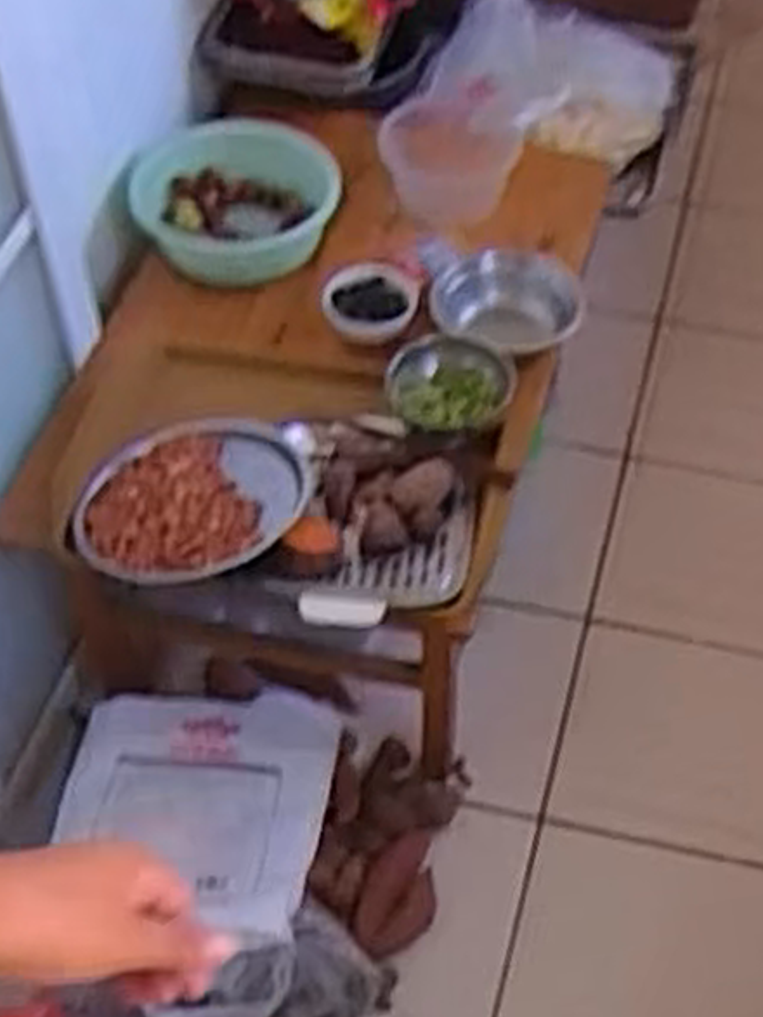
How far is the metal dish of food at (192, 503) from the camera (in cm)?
133.8
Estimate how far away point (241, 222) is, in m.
1.53
